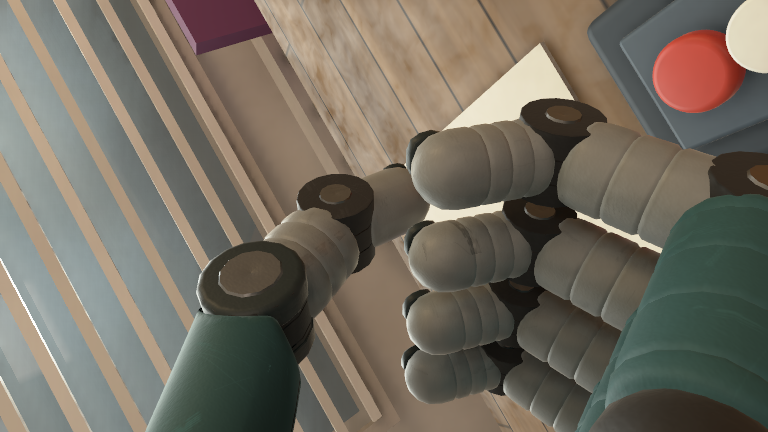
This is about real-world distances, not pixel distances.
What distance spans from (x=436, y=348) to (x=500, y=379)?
0.031m

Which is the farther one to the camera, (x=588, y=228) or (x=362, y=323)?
(x=362, y=323)

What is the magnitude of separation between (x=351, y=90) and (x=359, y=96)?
0.017 metres

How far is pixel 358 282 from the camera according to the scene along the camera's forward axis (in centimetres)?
136.9

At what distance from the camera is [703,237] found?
0.209 ft

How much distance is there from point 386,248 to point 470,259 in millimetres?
1332

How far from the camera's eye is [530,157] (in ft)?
0.281

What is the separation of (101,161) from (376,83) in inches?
33.08

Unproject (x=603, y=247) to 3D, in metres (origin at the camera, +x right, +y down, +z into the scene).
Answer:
(0.044, 0.006, 0.095)

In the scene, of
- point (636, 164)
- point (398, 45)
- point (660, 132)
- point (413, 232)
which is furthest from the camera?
point (398, 45)

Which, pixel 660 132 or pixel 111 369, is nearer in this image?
pixel 660 132

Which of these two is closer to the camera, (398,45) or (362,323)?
(398,45)

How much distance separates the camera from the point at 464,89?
1.365 ft

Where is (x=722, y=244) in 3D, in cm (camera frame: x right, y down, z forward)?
(4.4, 0.4, 6.2)

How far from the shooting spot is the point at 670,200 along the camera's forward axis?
0.249 ft

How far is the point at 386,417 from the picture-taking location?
3.887 feet

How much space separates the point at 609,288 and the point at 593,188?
22 millimetres

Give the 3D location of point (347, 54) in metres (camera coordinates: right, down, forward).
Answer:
(-0.042, -0.187, 0.547)

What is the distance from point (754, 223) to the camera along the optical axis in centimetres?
6.2

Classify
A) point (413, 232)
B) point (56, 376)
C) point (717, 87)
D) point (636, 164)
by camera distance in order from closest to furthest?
point (636, 164) < point (413, 232) < point (717, 87) < point (56, 376)

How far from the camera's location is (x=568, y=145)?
0.279 feet

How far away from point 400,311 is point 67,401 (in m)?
0.819

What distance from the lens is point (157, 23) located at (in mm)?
1205
